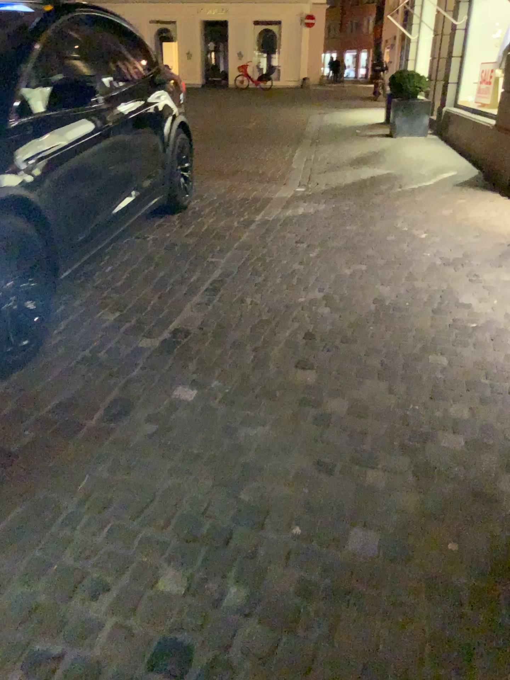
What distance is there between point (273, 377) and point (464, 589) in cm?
127

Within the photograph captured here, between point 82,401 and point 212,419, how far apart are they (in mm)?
575

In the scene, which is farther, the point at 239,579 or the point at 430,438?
the point at 430,438

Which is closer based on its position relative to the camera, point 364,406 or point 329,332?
point 364,406

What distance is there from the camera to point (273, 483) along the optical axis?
6.45 ft

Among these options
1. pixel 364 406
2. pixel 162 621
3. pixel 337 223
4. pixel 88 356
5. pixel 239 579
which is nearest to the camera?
pixel 162 621

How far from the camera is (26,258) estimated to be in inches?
103

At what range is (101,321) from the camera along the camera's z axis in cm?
308

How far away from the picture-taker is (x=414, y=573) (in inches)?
63.8

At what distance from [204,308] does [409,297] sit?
128 centimetres

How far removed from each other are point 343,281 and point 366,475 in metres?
1.94

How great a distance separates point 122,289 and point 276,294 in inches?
37.8

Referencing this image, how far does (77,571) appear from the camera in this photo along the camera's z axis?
5.31ft

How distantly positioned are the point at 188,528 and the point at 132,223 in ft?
10.6

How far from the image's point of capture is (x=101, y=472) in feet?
6.56

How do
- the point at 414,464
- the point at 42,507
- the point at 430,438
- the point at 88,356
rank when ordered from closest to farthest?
the point at 42,507, the point at 414,464, the point at 430,438, the point at 88,356

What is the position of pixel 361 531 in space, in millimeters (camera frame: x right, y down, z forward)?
(338, 625, 1771)

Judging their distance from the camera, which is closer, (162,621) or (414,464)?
(162,621)

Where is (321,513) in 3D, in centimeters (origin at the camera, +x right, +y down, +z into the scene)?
(22, 59, 184)

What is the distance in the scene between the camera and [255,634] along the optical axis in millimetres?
1453

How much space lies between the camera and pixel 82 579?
160 cm

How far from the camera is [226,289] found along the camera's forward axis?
357 centimetres

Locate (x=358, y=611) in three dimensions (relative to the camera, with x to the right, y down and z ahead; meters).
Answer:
(0.28, 0.75, 1.52)
